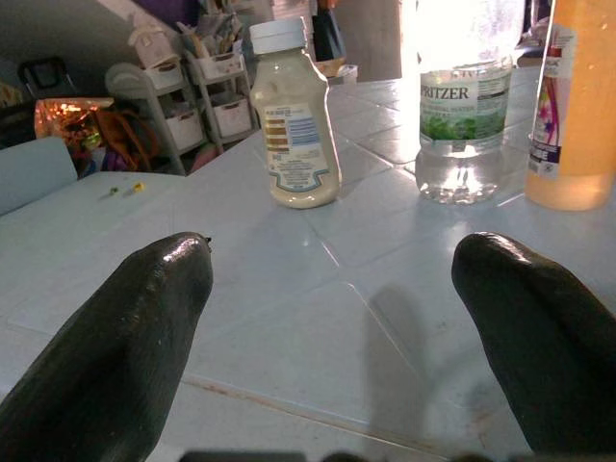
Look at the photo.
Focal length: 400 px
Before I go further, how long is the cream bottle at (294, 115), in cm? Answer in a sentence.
The actual length of the cream bottle at (294, 115) is close to 14 centimetres.
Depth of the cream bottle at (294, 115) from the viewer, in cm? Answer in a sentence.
The cream bottle at (294, 115) sits 29 centimetres from the camera.
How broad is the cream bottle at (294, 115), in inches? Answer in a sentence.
To grasp the cream bottle at (294, 115), the gripper must open about 2 inches.
